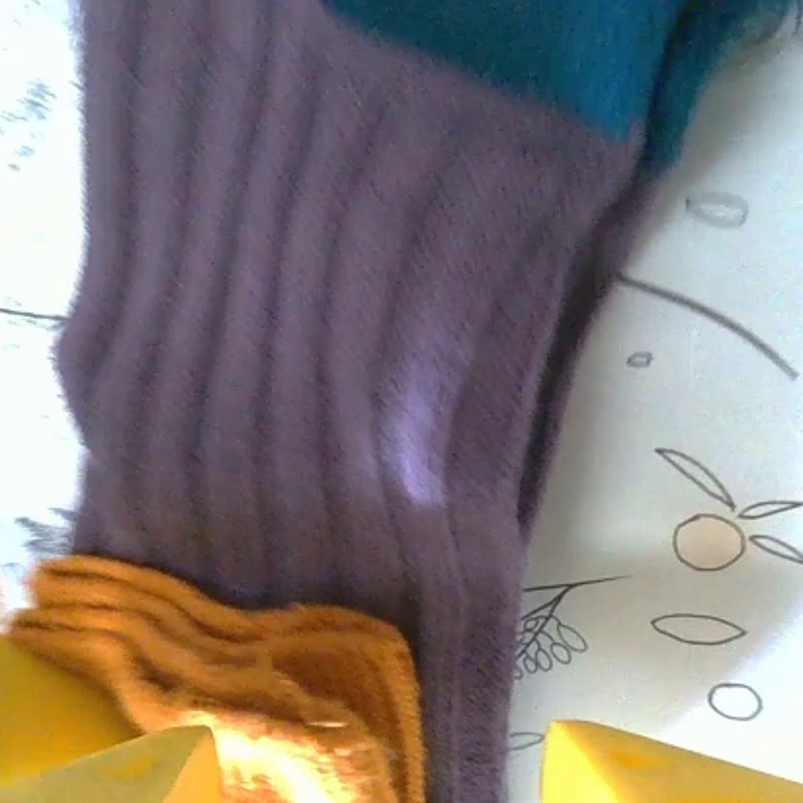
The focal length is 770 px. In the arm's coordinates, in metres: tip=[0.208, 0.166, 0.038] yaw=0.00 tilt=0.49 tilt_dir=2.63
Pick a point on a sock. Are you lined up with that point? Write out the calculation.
Sock: at (346, 264)
Where the gripper would land: (436, 685)
Offset right in the picture ~ -0.012 m
Offset up in the picture ~ 0.060 m
Picture right, in the arm's axes = (cos(yaw), sin(yaw)) = (cos(0.00), sin(0.00)) = (1.000, 0.000)
Picture up, in the arm's axes = (-sin(yaw), cos(yaw)) = (0.000, 1.000)
Move = offset right * picture right + offset up * picture up = -0.012 * (1.000, 0.000) + 0.060 * (0.000, 1.000) = (-0.012, 0.060) m
New position = tip + move = (0.208, 0.166) + (-0.012, 0.060) = (0.196, 0.226) m
Distance to move = sqrt((-0.012)**2 + 0.060**2) = 0.061 m
Lined up (within 0.02 m)? 0.061 >= 0.02, so no
